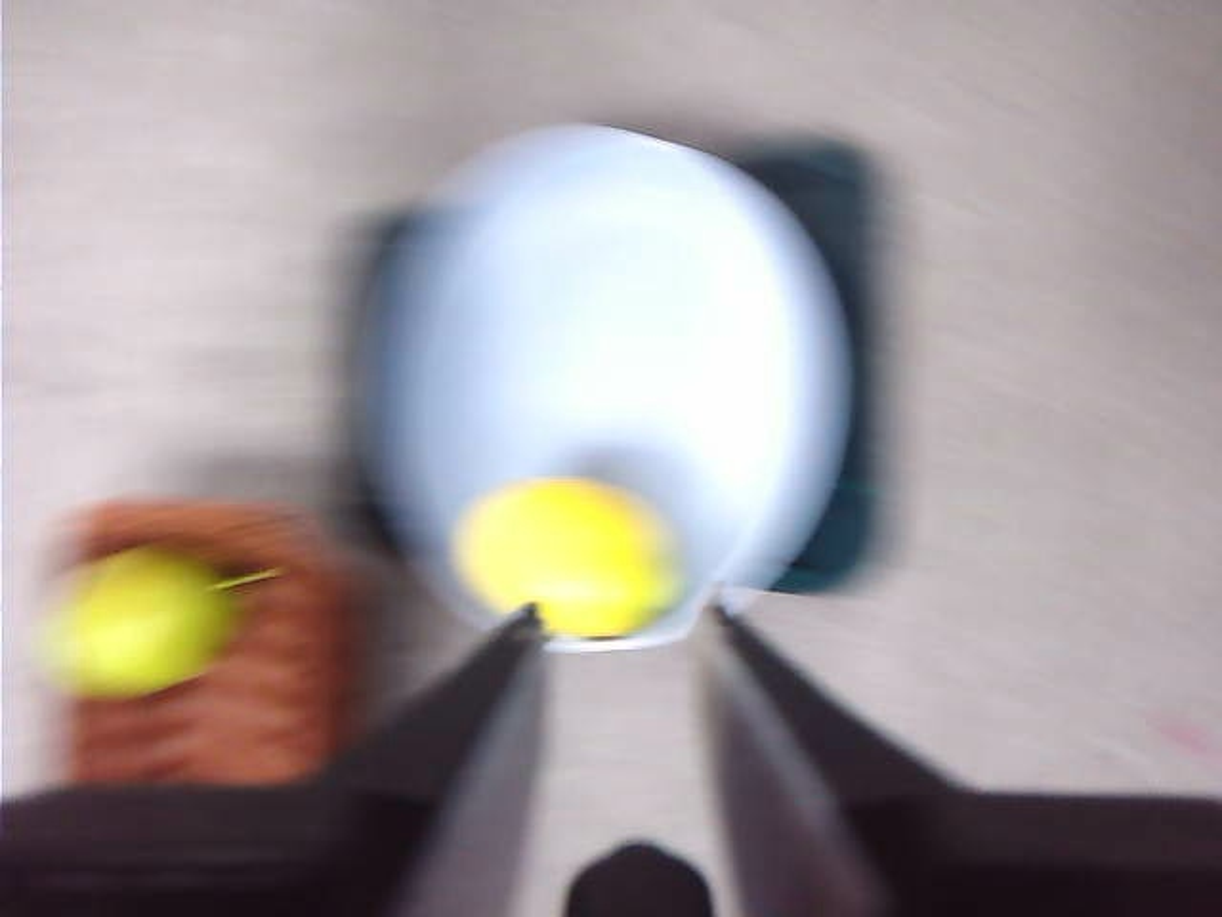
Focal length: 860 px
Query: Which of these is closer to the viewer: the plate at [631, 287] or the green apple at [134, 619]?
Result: The plate
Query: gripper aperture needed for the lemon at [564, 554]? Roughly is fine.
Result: 6 cm
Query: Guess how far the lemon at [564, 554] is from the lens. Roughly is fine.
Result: 30 cm
